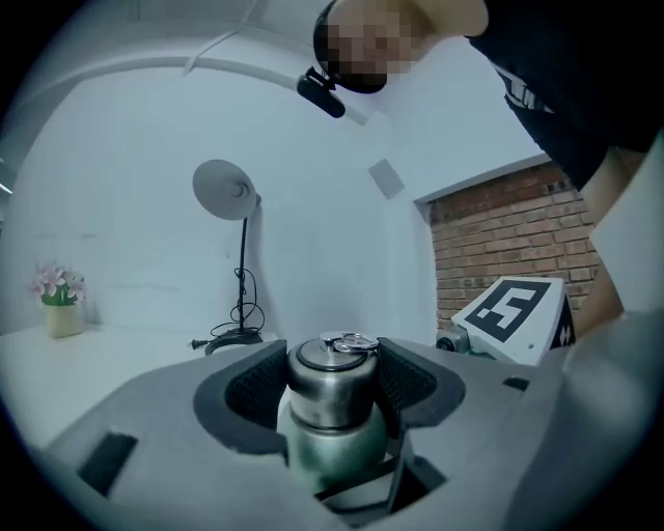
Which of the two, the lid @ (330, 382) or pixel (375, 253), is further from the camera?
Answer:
Pixel (375, 253).
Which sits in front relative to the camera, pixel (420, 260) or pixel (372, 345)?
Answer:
Pixel (372, 345).
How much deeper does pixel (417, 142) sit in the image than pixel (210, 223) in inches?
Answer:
11.1 inches.
